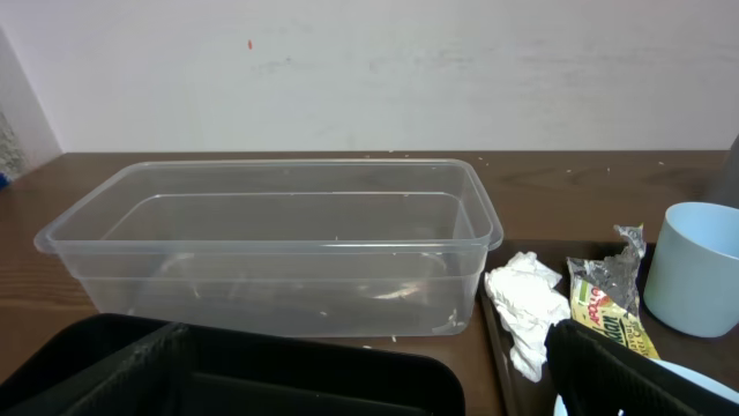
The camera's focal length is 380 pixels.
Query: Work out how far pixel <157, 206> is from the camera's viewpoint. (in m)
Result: 0.364 metres.
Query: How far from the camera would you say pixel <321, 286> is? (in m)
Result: 0.262 metres.
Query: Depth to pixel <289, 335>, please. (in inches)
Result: 11.5 inches.
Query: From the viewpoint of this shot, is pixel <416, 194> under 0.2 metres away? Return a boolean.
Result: False
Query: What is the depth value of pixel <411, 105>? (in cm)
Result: 57.6 centimetres.
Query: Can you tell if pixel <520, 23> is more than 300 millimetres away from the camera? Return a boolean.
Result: True
